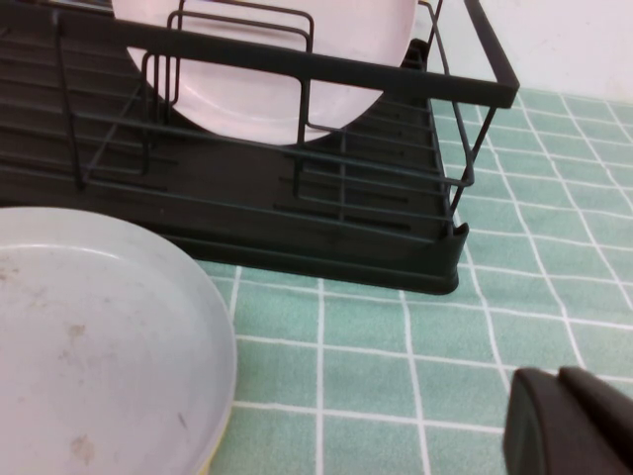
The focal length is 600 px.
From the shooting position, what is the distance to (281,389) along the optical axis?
0.938 feet

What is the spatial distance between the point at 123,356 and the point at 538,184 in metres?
0.328

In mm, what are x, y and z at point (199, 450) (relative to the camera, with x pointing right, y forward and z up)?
(-44, 241, -83)

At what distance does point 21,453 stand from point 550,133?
0.463 metres

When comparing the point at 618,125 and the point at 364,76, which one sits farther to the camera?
the point at 618,125

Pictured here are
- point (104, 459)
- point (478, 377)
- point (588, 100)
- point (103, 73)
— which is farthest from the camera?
point (588, 100)

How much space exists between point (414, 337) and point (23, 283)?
20.4 cm

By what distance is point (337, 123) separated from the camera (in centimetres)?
41.6

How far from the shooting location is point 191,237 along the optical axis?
34.9cm

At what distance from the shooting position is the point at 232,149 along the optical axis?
414mm

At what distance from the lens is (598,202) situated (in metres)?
0.449

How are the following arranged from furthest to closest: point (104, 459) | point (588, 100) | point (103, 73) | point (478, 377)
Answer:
point (588, 100)
point (103, 73)
point (478, 377)
point (104, 459)

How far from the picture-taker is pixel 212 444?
23.6 cm

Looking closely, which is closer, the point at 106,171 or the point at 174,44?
the point at 174,44

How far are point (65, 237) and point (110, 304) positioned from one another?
0.162ft

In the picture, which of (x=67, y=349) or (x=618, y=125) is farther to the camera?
(x=618, y=125)

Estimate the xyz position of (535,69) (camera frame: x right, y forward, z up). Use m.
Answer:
(0.216, 0.573, 0.166)

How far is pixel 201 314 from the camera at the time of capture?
296 millimetres

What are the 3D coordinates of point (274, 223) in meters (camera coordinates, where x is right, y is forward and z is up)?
(-0.021, 0.360, 0.013)

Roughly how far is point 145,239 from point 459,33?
0.376 metres

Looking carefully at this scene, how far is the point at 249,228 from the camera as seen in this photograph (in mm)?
354

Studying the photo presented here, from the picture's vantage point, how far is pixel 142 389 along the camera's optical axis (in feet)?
0.887

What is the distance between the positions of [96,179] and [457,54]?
0.362 m
